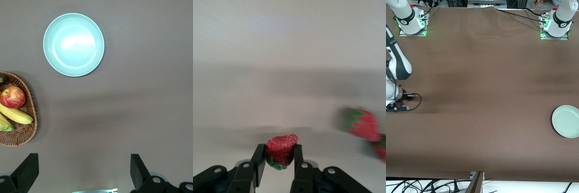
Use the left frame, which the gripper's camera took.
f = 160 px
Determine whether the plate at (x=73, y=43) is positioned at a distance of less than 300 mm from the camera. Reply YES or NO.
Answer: NO
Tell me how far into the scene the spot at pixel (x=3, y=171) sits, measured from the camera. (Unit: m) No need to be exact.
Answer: approximately 0.63 m
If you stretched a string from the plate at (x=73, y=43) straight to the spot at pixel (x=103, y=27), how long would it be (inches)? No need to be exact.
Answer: approximately 4 in
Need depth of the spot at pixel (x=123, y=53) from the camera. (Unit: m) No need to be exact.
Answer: approximately 0.54 m
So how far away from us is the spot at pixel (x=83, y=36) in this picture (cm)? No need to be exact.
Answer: approximately 52 cm
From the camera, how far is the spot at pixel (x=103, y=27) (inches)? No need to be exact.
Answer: approximately 20 in
